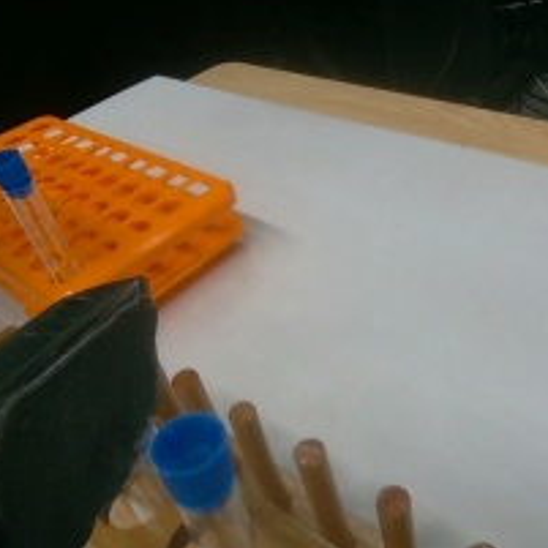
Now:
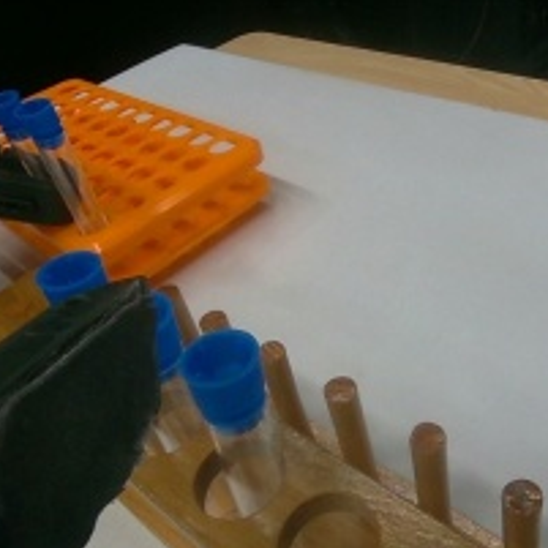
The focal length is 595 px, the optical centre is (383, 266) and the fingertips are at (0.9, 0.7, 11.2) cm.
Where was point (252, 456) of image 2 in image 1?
[222, 528]
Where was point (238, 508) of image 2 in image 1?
out of view
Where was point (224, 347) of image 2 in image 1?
[193, 434]
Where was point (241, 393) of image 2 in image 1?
[208, 478]
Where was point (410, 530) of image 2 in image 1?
out of view
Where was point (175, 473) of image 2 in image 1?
[147, 545]
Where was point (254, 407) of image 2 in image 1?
[222, 487]
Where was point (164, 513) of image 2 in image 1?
out of view
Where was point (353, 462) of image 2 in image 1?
[321, 526]
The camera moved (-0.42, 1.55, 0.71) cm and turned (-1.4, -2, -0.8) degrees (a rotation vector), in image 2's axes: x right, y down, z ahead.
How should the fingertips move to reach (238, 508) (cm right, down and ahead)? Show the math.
Same point in image 1: out of view, so can't triangulate
Depth by eye: about 14.2 cm
Right of the camera = (x - centre x) * depth / focal length = (238 - 383) * 14.2 / 595 = -3.5 cm
Down from the camera = (y - centre y) * depth / focal length = (508 - 266) * 14.2 / 595 = 5.8 cm
Offset = (right, down, depth) - fingertips = (-3.5, 5.8, 14.2) - (0.9, 0.7, 11.2) = (-4.4, 5.1, 3.0) cm
Is that point where the fingertips would close? no
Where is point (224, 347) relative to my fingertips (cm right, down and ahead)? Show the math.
Same point in image 1: (193, 434)
Lens distortion: small
With the camera's turn undone = (193, 434) rotated by (1.4, 2, 0.8) degrees = (215, 414)
Parallax in y = 414 - 347 = 67 px
Pixels from centre = 414 - 266 = 148 px
Depth = (focal length * move down - pixels from centre * move ahead) / parallax = (595 * 1.55 - 148 * 0.71) / 67 = (922.25 - 105.08) / 67 = 817.17 / 67 = 12.2 cm
Right of the camera = (x - centre x) * depth / focal length = (224 - 383) * 12.2 / 595 = -3.3 cm
Down from the camera = (y - centre y) * depth / focal length = (347 - 266) * 12.2 / 595 = 1.7 cm
Offset = (right, down, depth) - fingertips = (-3.3, 1.7, 12.2) - (0.9, 0.7, 11.2) = (-4.2, 1.0, 1.0) cm
Is that point where the fingertips would close? maybe
